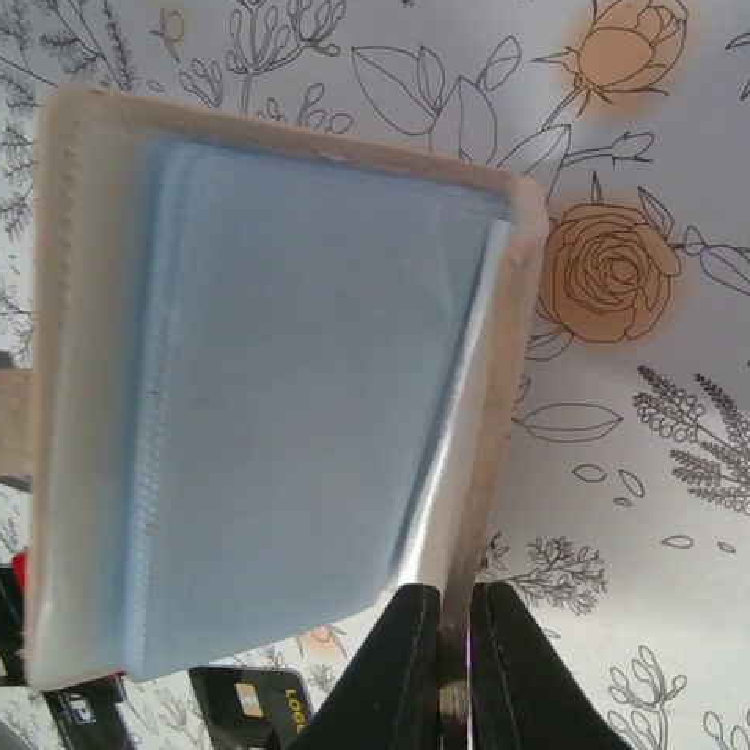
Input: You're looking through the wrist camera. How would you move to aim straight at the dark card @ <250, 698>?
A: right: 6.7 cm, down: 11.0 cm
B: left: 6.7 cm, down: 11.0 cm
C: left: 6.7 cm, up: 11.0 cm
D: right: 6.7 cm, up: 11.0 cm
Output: B: left: 6.7 cm, down: 11.0 cm
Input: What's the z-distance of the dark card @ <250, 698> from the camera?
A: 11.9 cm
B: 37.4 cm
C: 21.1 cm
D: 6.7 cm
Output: C: 21.1 cm
